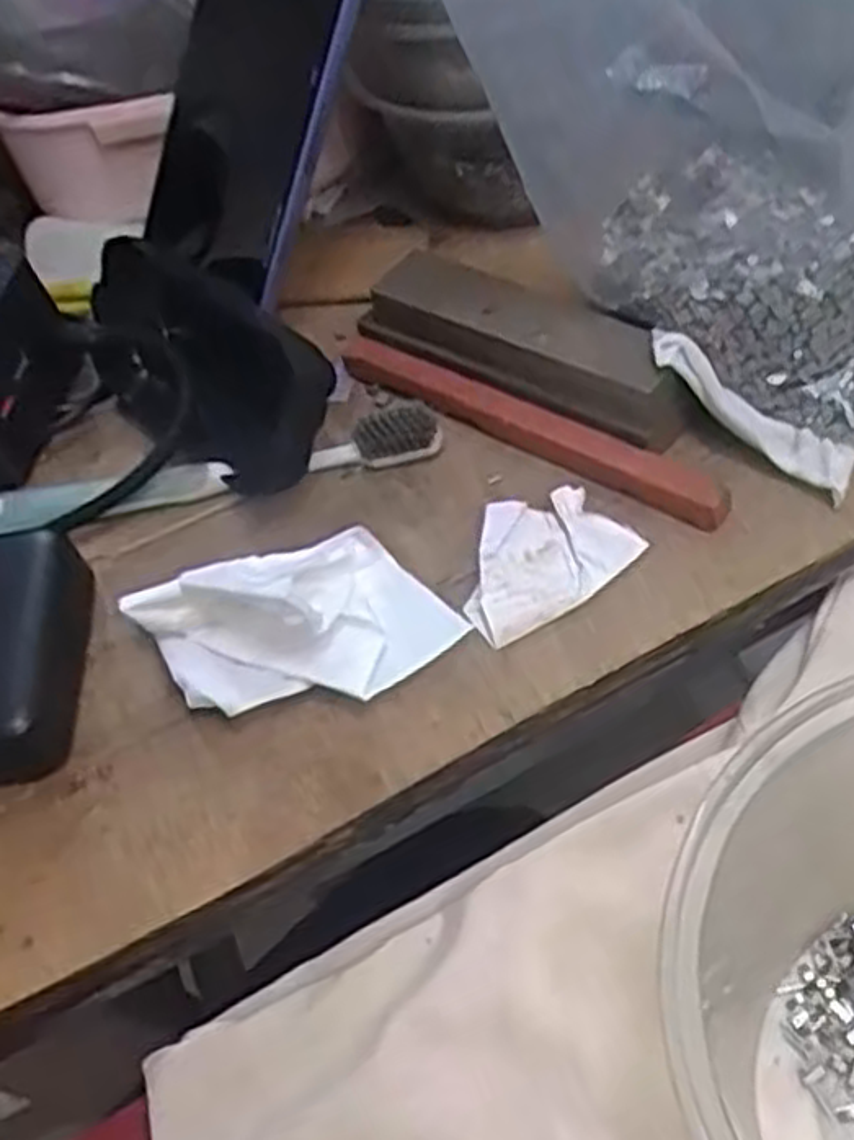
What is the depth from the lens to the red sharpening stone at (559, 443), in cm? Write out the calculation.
Opposite edges: (345, 344), (729, 512)
Real span across the line of sight ≈ 13.5 cm
Span in pixels = √((729 - 345)² + (512 - 344)²) = 419 px
Focal length ≈ 1070 px
Depth = focal length · real span / span in pixels = 1070 · 13.5 / 419 = 34.5 cm
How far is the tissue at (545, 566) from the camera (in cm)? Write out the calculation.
Opposite edges: (487, 643), (630, 527)
Real span across the line of sight ≈ 5.4 cm
Span in pixels = √((630 - 487)² + (643 - 527)²) = 184 px
Depth = focal length · real span / span in pixels = 1070 · 5.4 / 184 = 31.4 cm
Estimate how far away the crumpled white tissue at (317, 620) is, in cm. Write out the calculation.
Opposite edges: (174, 685), (457, 611)
Real span across the line of sight ≈ 8.0 cm
Span in pixels = √((457 - 174)² + (685 - 611)²) = 293 px
Depth = focal length · real span / span in pixels = 1070 · 8.0 / 293 = 29.2 cm
